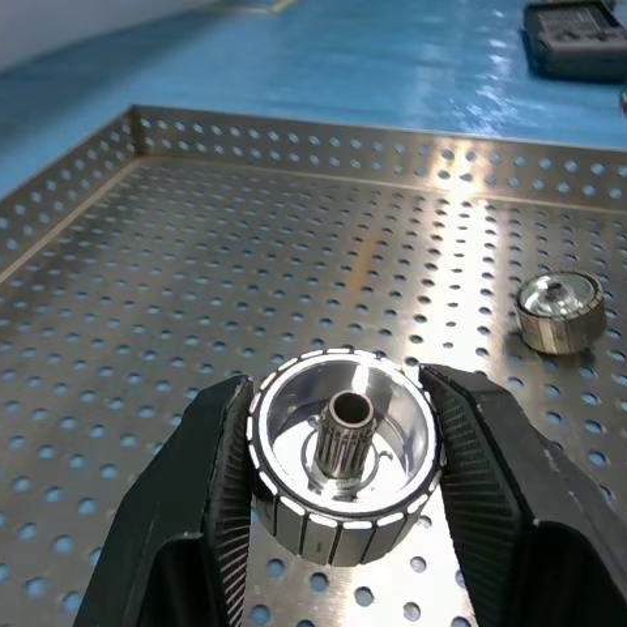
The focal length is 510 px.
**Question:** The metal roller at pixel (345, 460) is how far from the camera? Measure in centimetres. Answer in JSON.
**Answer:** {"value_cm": 8.5}

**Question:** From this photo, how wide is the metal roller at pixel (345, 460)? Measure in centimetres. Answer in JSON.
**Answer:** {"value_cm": 3.1}

